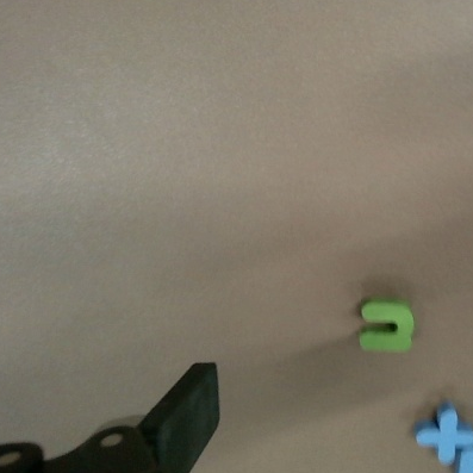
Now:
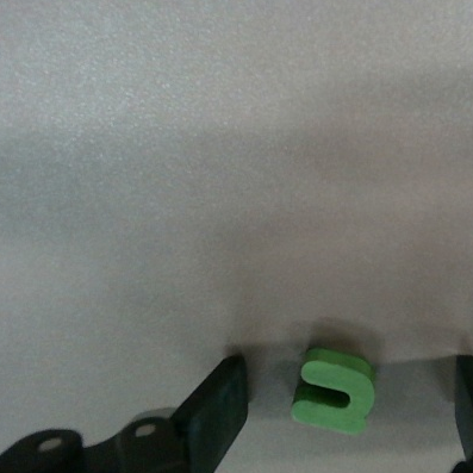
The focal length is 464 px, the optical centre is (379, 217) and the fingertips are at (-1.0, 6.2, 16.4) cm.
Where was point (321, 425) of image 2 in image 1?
[380, 348]
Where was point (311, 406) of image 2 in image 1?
[372, 336]
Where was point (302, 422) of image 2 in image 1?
[368, 348]
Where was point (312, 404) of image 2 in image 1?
[372, 334]
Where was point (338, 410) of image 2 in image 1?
[391, 335]
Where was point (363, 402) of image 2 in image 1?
[407, 327]
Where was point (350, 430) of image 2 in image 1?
[402, 349]
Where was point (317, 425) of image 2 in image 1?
[377, 349]
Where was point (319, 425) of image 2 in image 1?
[379, 349]
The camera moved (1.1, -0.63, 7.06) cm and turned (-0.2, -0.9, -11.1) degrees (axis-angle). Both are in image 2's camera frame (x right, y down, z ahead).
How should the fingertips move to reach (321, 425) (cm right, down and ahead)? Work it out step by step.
Match in image 1: (380, 348)
Lens distortion: small
Without the rotation = (380, 348) rotated by (0.2, 0.9, 11.1) degrees = (362, 345)
Disparity in y = 345 - 425 = -80 px
Pixels from centre = 345 - 217 = 128 px
Depth = (focal length * move down - pixels from centre * move ahead) / disparity = (464 * (-0.63) - 128 * 7.06) / (-80) = (-292.32 - 903.68) / (-80) = -1196 / (-80) = 14.9 cm
Right of the camera = (x - centre x) * depth / focal length = (321 - 379) * 14.9 / 464 = -1.9 cm
Down from the camera = (y - centre y) * depth / focal length = (425 - 217) * 14.9 / 464 = 6.7 cm
Offset = (right, down, depth) - fingertips = (-1.9, 6.7, 14.9) - (-1.0, 6.2, 16.4) = (-0.9, 0.5, -1.5) cm
If I closed now, would that point be between the fingertips? yes
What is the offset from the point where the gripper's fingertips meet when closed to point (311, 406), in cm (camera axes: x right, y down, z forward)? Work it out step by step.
Match in image 1: (372, 336)
Lens distortion: small
Without the rotation = (372, 336) rotated by (0.2, 0.9, 11.1) degrees = (357, 331)
Disparity in y = 331 - 406 = -75 px
Pixels from centre = 331 - 217 = 114 px
Depth = (focal length * move down - pixels from centre * move ahead) / disparity = (464 * (-0.63) - 114 * 7.06) / (-75) = (-292.32 - 804.84) / (-75) = -1097.16 / (-75) = 14.6 cm
Right of the camera = (x - centre x) * depth / focal length = (311 - 379) * 14.6 / 464 = -2.1 cm
Down from the camera = (y - centre y) * depth / focal length = (406 - 217) * 14.6 / 464 = 5.9 cm
Offset = (right, down, depth) - fingertips = (-2.1, 5.9, 14.6) - (-1.0, 6.2, 16.4) = (-1.1, -0.3, -1.8) cm
If I closed now, would that point be between the fingertips? yes
